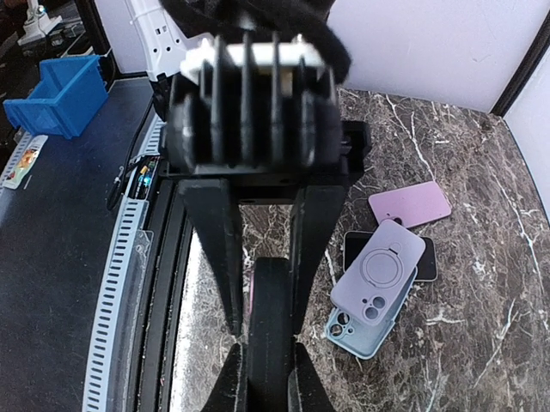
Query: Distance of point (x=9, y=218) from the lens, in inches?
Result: about 16.7 in
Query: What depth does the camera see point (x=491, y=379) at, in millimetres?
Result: about 298 mm
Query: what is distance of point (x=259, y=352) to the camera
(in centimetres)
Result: about 7.8 cm
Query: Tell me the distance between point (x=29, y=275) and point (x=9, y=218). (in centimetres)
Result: about 15.0 cm
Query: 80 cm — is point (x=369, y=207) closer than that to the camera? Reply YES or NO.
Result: YES
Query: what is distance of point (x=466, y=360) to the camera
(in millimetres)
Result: about 319 mm
